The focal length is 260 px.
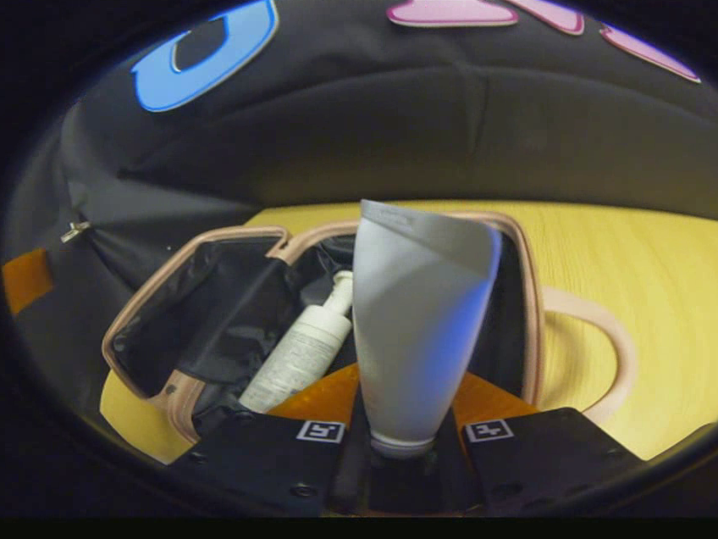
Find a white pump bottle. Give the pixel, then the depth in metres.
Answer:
(301,352), 0.177 metres

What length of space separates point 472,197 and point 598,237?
0.649ft

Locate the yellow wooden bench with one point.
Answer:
[661, 292]

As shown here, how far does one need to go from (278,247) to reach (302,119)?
0.205 m

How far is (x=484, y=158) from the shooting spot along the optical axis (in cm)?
26.4

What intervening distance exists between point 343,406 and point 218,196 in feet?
1.700

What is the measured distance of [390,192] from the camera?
375mm

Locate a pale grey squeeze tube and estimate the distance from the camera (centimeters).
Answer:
(420,326), 5.9 centimeters

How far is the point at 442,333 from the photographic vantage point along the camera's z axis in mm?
58

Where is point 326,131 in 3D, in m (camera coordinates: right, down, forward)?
(-0.052, -0.209, 0.293)

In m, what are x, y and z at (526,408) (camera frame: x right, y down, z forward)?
(0.063, 0.062, 0.069)

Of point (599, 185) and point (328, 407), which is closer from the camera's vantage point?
point (328, 407)

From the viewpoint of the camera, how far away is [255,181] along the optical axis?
0.435 meters

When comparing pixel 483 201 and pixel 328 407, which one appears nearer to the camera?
pixel 328 407

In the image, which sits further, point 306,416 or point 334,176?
point 334,176

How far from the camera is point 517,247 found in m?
0.179

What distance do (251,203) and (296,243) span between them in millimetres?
328

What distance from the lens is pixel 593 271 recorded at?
18.5 cm

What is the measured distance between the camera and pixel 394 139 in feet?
0.919

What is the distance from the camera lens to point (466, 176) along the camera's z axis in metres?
0.302
